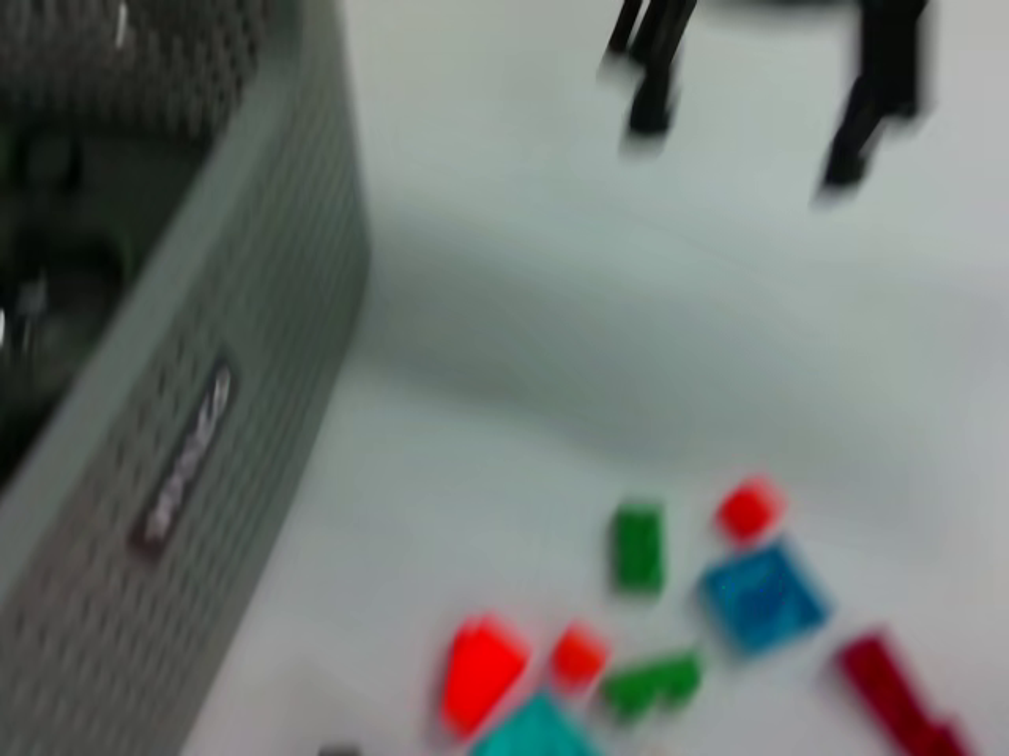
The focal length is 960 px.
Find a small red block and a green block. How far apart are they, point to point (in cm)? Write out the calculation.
Small red block: at (579, 657), depth ~ 30.4 cm
Green block: at (639, 570), depth ~ 32.1 cm
Gap across the image ~ 3.2 cm
Depth gap = 32.1 - 30.4 = 1.7 cm
Straight-line distance = sqrt(gap across the image**2 + depth gap**2) = sqrt(3.2**2 + 1.7**2) = 3.6 cm
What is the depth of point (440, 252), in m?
0.40
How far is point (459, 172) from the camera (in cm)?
42.6
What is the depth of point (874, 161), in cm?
42.8
